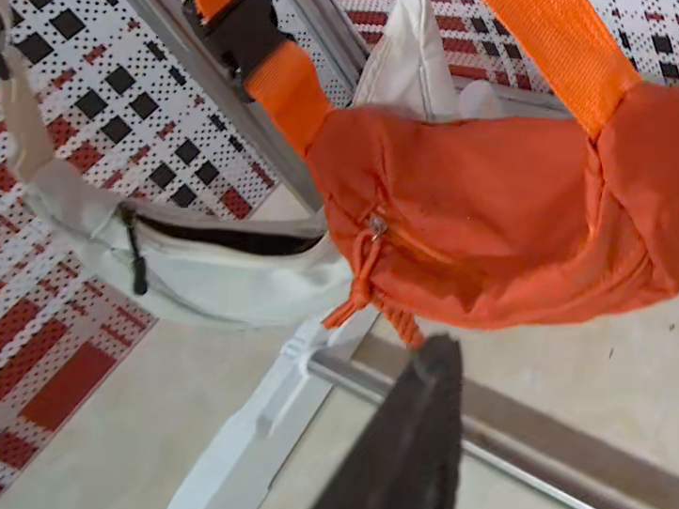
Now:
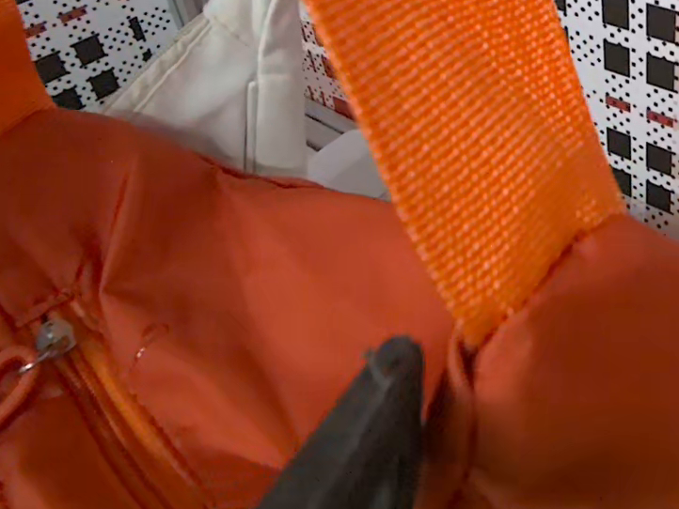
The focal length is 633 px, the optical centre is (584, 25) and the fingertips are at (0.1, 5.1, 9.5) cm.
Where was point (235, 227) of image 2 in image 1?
[443, 151]
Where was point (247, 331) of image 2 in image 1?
[470, 200]
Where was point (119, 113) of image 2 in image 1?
[361, 104]
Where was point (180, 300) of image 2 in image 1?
[430, 193]
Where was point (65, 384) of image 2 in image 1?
[391, 244]
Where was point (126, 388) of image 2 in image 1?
[421, 239]
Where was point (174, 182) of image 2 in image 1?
[402, 135]
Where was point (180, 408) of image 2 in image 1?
[452, 241]
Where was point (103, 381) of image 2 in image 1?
[407, 239]
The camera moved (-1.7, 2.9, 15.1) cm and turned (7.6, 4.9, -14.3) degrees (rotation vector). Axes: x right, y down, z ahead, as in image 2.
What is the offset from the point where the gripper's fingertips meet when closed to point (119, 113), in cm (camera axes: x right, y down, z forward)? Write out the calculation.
In image 1: (361, 104)
Lens distortion: small
Without the rotation = (361, 104) rotated by (-7.6, -4.9, 14.3) degrees = (269, 126)
Disparity in x = 269 - 119 = 150 px
Pixels from centre = 269 - 584 = -315 px
Depth = (focal length * move right - pixels from centre * move ahead) / disparity = (633 * (-1.7) - (-315) * 15.1) / 150 = (-1076.1 - (-4756.5)) / 150 = 3680.4 / 150 = 24.5 cm
Right of the camera: about -18.1 cm
Down from the camera: about 3.2 cm
Offset = (right, down, depth) - fingertips = (-18.1, 3.2, 24.5) - (0.1, 5.1, 9.5) = (-18.2, -1.9, 15.0) cm
Would closing now pinch that exact spot? no
